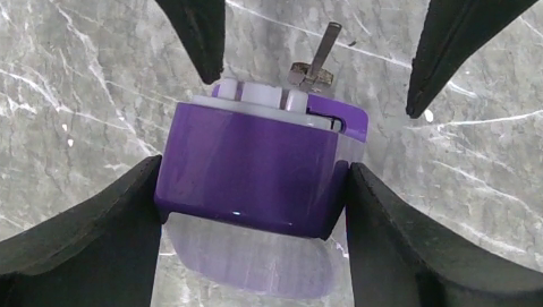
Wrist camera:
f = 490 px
Range to point (x=473, y=207)?
A) 45 inches
B) 12 inches
C) 89 inches
D) 23 inches
B
Is point (x=315, y=130) in excess of 3 inches from the lens?
A) No
B) Yes
B
what depth is point (x=255, y=49) at
A) 12 inches
B) 25 inches
C) 52 inches
A
What's the range from the camera to the metronome at (x=254, y=168)? No need to be exact.
4 inches
